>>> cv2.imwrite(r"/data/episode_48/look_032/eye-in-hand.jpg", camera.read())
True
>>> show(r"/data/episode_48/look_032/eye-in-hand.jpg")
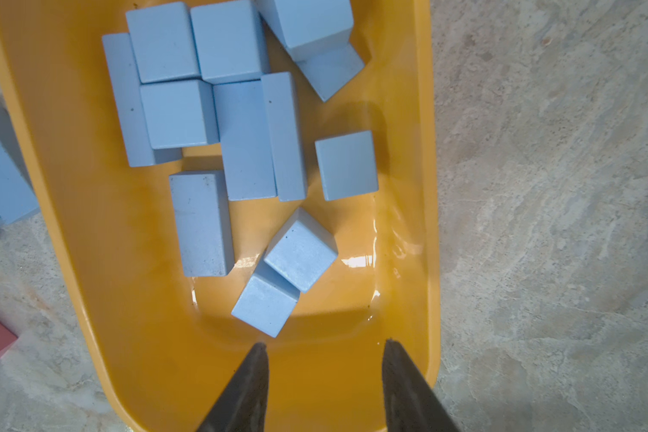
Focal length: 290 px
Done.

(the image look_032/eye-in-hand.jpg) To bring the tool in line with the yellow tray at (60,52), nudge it left.
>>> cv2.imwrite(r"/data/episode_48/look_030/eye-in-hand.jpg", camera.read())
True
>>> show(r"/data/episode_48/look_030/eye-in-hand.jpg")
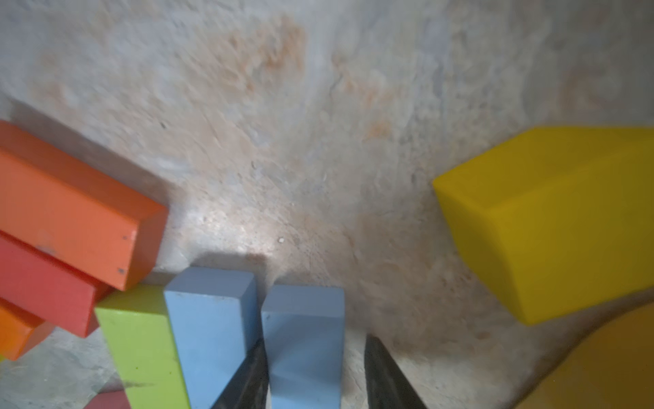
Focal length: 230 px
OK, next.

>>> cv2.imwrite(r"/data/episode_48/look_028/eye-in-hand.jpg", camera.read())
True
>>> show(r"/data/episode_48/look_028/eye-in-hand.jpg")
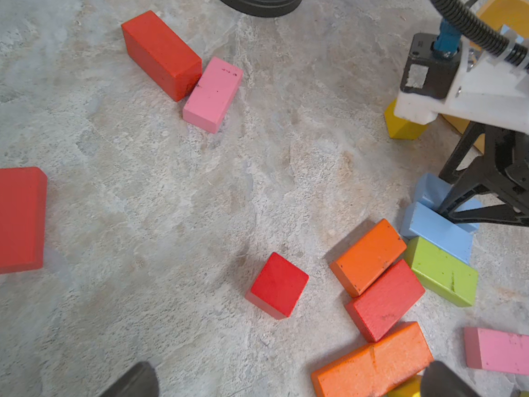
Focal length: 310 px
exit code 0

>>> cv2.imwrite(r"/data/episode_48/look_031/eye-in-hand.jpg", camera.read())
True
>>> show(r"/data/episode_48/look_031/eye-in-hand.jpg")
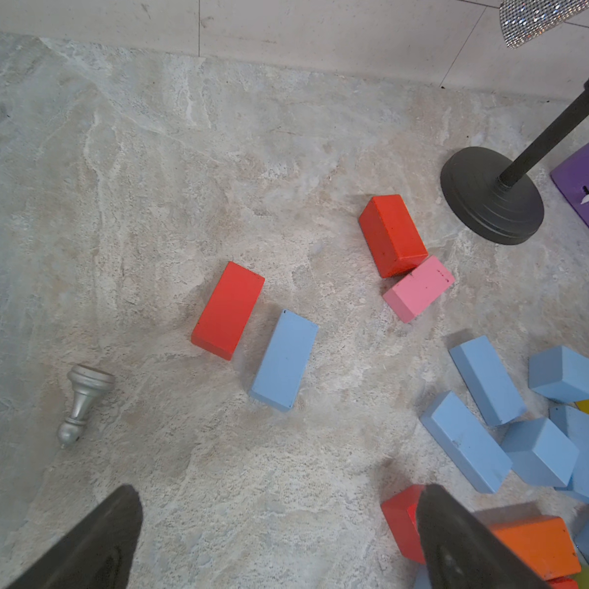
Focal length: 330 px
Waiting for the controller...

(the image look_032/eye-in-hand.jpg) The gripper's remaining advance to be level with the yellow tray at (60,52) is 0.078 m.
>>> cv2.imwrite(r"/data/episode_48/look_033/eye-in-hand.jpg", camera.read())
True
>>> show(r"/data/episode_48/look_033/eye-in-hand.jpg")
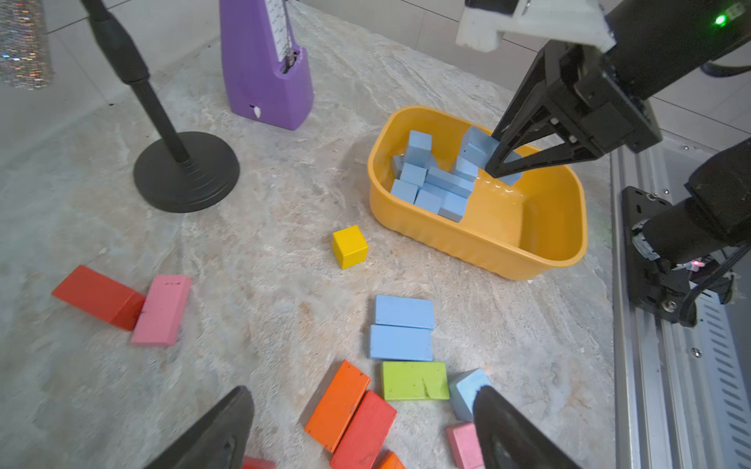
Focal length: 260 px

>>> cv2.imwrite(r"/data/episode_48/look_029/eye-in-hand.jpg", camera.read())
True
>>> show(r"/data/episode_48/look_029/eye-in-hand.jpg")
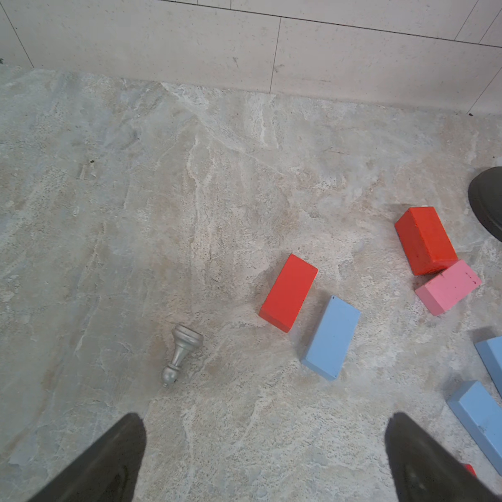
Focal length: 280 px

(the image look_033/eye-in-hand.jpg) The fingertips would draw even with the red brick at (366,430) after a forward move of 0.061 m.
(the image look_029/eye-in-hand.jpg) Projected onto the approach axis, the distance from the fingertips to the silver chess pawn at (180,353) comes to 0.091 m.
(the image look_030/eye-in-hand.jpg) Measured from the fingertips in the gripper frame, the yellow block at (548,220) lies 0.044 m to the right, 0.067 m up and 0.023 m back.
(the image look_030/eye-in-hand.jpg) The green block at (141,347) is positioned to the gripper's left.
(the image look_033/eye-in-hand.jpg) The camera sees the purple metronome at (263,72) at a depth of 0.314 m.
